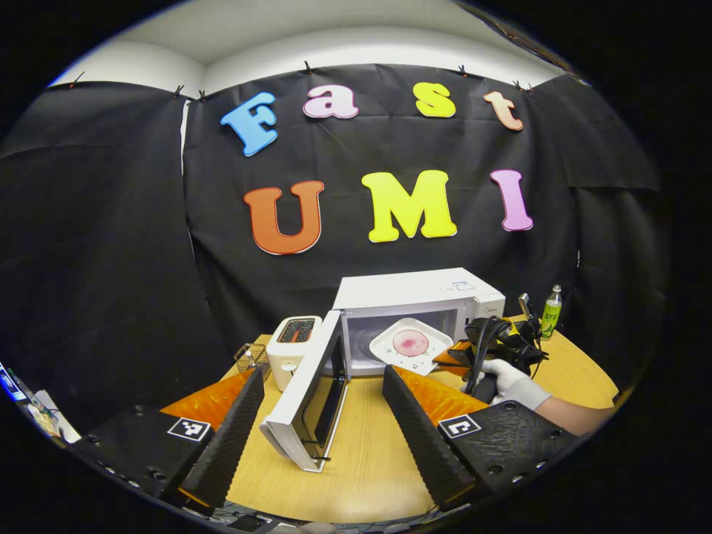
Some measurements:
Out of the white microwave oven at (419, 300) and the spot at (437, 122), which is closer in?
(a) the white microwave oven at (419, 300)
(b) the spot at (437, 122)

a

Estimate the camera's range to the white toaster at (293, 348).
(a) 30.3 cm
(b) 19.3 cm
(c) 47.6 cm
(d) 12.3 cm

c

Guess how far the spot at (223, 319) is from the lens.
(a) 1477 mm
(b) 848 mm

b

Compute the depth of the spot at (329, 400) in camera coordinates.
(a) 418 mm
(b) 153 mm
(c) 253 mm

a

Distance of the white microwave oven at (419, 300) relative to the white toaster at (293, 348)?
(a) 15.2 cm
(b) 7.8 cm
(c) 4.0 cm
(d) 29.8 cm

d

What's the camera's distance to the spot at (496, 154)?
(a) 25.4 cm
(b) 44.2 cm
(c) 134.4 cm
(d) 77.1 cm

d

